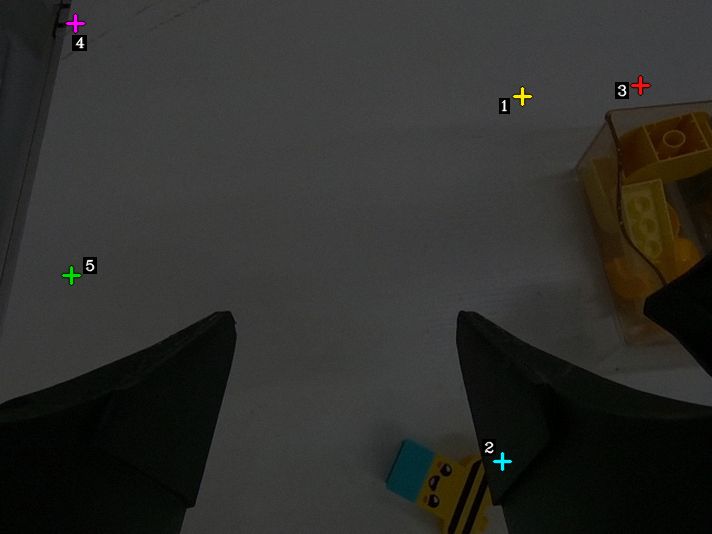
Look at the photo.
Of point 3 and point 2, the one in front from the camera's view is point 2.
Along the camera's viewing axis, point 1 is 0.392 m out.
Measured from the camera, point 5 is 0.352 m away.
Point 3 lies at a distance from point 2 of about 0.422 m.
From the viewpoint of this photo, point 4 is 0.455 m away.
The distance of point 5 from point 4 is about 0.292 m.
